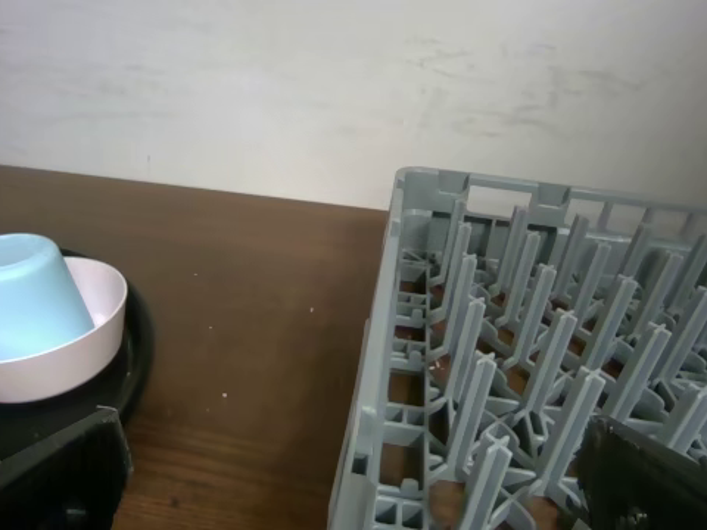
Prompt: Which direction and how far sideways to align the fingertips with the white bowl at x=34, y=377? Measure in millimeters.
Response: Left: 190 mm.

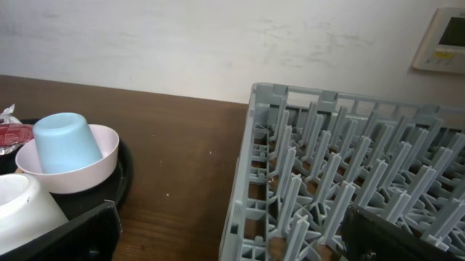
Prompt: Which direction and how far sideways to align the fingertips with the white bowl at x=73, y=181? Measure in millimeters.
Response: Left: 188 mm.

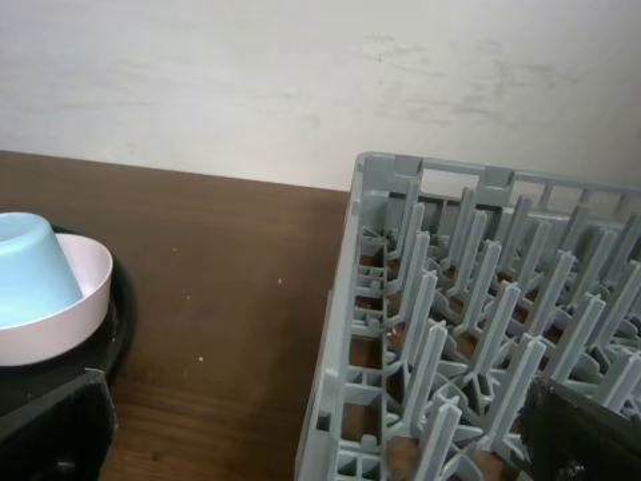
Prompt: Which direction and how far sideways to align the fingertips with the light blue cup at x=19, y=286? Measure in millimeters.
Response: Left: 199 mm.

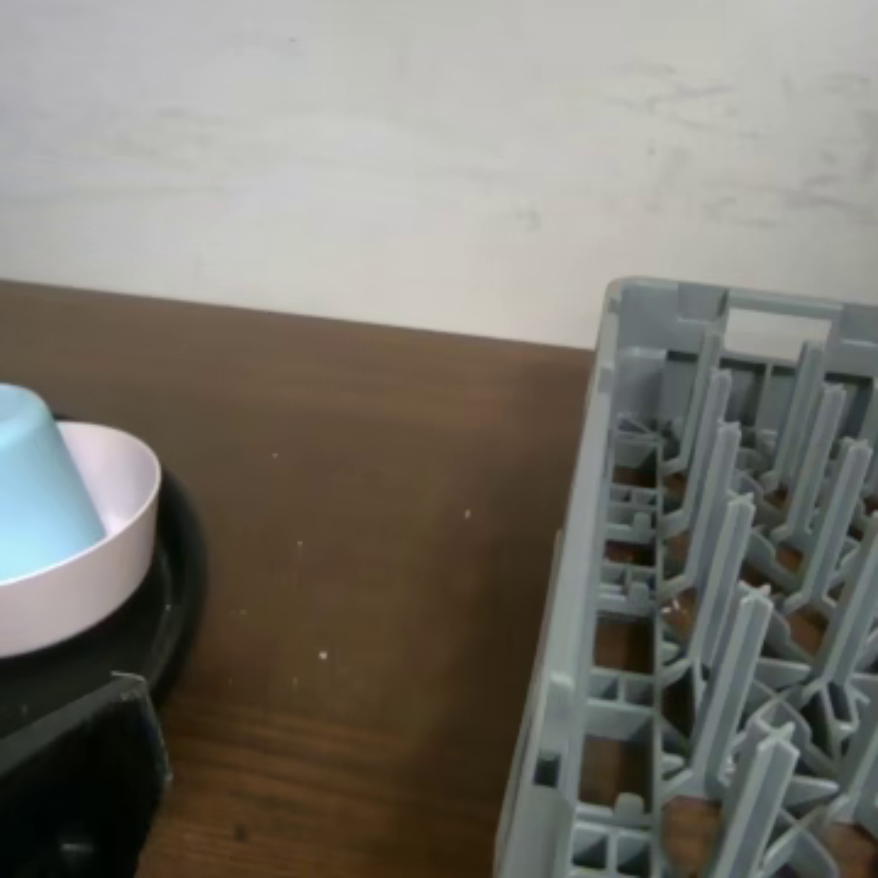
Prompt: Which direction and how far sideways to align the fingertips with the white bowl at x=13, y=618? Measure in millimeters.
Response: Left: 188 mm.

